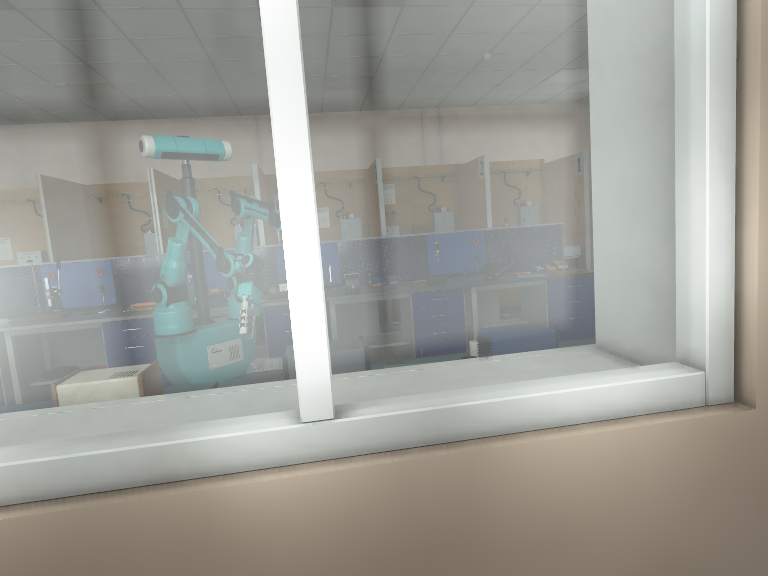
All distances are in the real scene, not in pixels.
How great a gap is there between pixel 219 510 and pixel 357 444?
204 millimetres

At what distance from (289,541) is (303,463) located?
0.341 ft

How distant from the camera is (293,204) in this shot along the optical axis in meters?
0.66

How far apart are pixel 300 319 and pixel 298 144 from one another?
0.24 meters

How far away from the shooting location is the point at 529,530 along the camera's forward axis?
2.398ft

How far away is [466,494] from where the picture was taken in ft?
2.33

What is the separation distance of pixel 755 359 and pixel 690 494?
0.24 metres

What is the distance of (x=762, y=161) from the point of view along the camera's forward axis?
0.73 metres

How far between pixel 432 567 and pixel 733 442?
516mm

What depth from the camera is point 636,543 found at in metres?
0.76

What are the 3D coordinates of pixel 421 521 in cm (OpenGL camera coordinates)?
(5.4, -33.9, -70.2)

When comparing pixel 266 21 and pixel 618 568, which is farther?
pixel 618 568

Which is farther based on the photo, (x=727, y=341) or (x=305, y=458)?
(x=727, y=341)

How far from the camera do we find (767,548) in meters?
0.80

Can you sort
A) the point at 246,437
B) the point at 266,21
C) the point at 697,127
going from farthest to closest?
1. the point at 697,127
2. the point at 246,437
3. the point at 266,21

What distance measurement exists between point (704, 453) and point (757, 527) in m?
0.17

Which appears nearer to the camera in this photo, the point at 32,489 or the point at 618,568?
the point at 32,489

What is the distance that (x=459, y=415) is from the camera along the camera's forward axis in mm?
728

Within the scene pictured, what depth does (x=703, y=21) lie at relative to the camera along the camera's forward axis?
0.73 m

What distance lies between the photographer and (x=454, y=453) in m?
0.70

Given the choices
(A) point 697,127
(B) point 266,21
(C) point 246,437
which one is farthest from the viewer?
(A) point 697,127

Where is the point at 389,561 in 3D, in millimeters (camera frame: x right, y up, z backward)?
(8, -396, -701)

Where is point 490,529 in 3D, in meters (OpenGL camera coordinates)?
(0.159, -0.359, -0.721)
